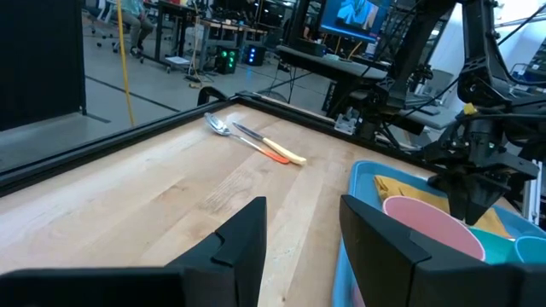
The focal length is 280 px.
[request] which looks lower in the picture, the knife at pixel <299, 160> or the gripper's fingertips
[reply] the gripper's fingertips
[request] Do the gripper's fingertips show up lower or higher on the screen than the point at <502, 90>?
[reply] lower
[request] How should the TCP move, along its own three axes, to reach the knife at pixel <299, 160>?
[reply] right 1.3 in; down 5.3 in; forward 15.8 in
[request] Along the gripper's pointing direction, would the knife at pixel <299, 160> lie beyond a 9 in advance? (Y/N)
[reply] Y
